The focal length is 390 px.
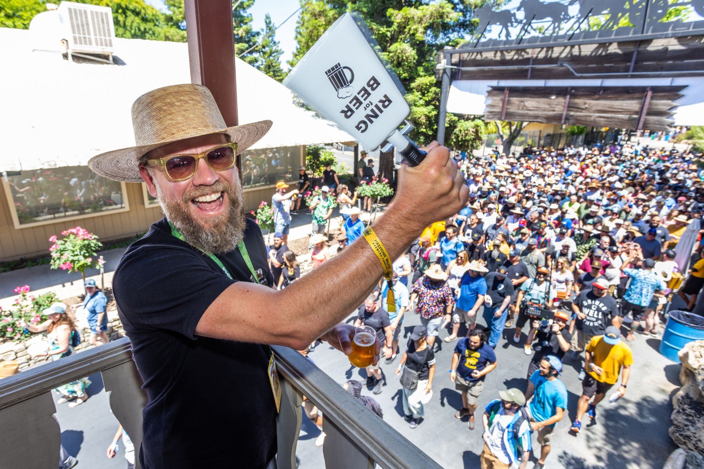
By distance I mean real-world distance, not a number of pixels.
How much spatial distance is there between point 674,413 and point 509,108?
15.3 ft

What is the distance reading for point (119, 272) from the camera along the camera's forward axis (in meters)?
1.15

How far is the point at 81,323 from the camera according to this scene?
611 centimetres

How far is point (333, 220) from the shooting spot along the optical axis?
13.1 meters

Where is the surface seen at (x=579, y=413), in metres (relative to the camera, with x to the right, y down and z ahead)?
(3.09, 2.44, 5.32)

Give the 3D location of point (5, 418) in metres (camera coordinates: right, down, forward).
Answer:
(-1.37, 0.73, 1.54)

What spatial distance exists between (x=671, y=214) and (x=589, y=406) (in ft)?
22.9

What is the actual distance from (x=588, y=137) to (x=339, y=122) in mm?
52079

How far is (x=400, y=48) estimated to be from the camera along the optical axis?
12.6 meters

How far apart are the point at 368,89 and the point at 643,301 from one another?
25.6 feet

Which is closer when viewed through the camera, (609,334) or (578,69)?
(578,69)

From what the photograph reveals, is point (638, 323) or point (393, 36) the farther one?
point (393, 36)

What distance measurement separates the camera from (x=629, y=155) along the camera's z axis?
94.6 ft

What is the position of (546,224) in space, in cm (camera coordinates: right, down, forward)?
(485, -25, 972)

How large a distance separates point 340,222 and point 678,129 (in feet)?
162

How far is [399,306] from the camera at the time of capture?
6.33 meters

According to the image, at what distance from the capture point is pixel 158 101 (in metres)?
1.47

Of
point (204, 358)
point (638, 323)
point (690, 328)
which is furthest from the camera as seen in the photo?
point (638, 323)

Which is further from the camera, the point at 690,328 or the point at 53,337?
the point at 690,328

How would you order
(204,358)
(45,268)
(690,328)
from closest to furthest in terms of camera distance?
(204,358) → (690,328) → (45,268)

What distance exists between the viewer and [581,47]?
342 cm

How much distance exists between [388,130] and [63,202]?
11385mm

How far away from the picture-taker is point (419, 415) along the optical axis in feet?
17.2
